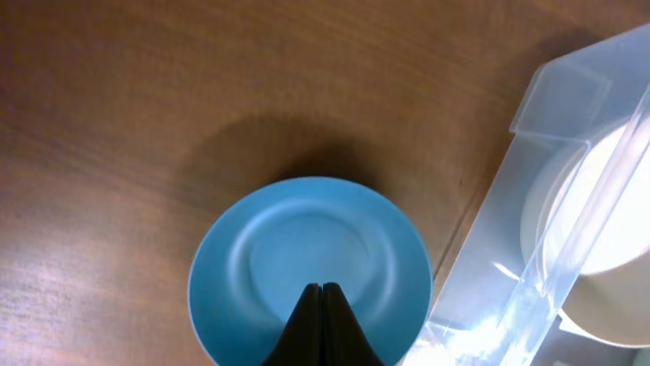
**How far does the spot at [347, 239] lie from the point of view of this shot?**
0.311 m

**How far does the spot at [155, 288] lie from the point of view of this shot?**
0.307 m

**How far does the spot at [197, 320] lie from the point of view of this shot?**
0.269 m

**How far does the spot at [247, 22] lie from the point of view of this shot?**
0.273 m

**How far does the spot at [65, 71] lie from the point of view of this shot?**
0.268 m

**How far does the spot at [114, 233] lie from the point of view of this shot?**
0.294 m

